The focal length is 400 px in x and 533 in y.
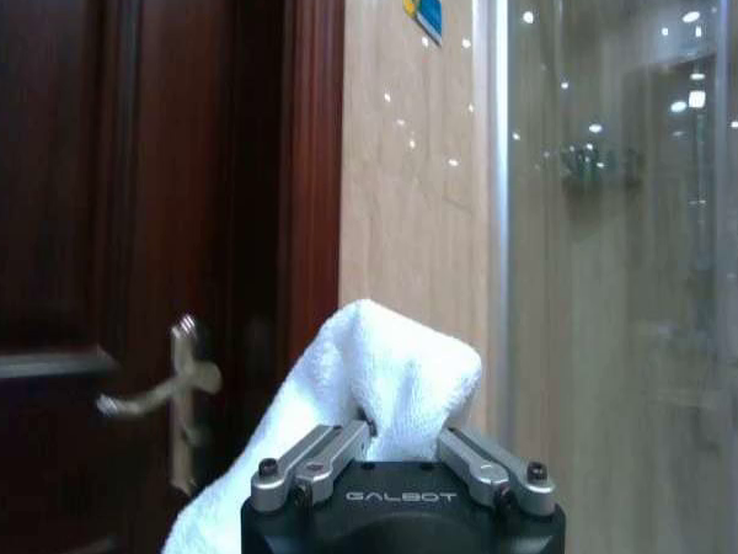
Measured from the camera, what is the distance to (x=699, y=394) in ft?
2.21

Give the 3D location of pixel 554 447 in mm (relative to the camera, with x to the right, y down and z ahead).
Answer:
(373, 258, 804)

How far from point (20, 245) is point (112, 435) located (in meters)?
0.16

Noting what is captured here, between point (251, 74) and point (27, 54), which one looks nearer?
point (27, 54)

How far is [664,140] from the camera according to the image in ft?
2.44

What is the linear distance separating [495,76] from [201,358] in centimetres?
77.8

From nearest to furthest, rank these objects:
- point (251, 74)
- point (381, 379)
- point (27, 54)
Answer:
point (381, 379) < point (27, 54) < point (251, 74)

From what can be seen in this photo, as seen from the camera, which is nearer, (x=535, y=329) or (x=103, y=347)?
(x=103, y=347)

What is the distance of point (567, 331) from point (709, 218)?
0.27 metres

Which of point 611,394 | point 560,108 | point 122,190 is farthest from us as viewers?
point 560,108

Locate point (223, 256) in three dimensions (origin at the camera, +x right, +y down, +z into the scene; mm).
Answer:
(-184, -19, 505)

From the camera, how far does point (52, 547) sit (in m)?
0.38

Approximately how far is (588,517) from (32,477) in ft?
2.81

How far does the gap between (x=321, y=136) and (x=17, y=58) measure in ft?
0.94

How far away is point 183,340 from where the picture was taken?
46.2 cm

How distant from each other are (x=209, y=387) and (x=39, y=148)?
23.2 centimetres

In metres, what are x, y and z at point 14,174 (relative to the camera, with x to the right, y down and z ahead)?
(-0.319, -0.069, 0.359)

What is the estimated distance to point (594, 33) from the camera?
2.775ft

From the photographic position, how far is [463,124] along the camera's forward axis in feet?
2.64

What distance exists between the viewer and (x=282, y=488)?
4.89 inches

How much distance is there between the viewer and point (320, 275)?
18.52 inches

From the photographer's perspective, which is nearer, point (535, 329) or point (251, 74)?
point (251, 74)

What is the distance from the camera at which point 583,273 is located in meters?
0.81
